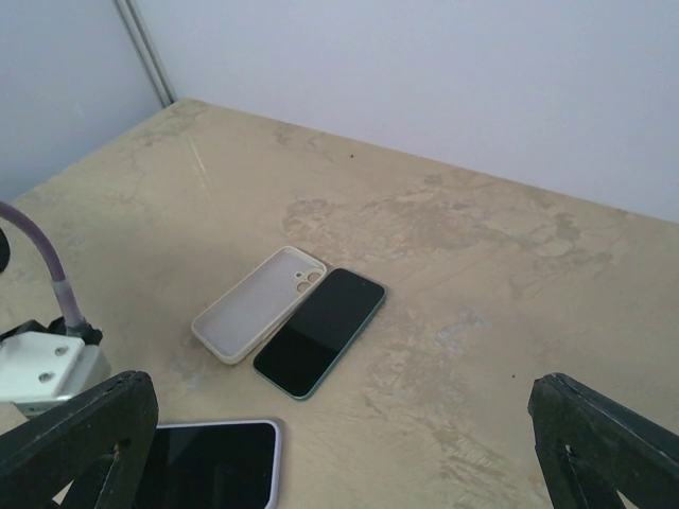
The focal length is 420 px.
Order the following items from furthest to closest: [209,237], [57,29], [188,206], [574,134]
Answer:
1. [57,29]
2. [188,206]
3. [209,237]
4. [574,134]

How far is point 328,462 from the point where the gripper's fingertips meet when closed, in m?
0.28

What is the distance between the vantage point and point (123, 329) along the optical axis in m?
0.46

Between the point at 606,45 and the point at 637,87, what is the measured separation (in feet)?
0.17

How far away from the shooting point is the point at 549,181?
52.3cm

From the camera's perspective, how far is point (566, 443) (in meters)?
0.08

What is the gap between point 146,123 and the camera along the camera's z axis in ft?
2.67

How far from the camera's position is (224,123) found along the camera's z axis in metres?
0.77

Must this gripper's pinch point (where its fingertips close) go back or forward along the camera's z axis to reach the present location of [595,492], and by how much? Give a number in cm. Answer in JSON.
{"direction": "back", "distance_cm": 1.8}

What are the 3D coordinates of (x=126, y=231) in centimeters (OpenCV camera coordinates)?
(-30.1, -2.9, 58.4)

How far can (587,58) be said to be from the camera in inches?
16.16

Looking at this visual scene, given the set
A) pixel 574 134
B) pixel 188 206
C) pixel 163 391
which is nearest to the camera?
pixel 163 391

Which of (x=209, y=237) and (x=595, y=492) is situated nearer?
(x=595, y=492)

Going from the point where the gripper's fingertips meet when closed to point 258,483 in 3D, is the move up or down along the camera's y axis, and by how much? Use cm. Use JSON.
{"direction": "down", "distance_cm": 14.8}

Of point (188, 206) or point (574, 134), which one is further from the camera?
point (188, 206)

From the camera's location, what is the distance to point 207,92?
0.82m

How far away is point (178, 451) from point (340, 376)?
0.498 feet

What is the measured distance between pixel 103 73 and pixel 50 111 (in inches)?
4.74

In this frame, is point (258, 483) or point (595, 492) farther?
point (258, 483)

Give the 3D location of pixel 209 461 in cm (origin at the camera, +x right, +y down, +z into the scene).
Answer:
(-10.8, 17.3, 34.1)

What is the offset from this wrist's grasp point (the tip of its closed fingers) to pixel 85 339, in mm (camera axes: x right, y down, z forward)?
(-171, 26, 180)

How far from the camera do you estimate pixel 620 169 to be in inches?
18.18

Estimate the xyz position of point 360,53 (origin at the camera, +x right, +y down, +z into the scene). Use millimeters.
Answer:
(28, -269, 559)

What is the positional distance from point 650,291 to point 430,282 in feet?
0.70

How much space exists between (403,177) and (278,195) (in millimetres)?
179

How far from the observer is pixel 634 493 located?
62mm

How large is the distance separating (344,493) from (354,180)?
1.311ft
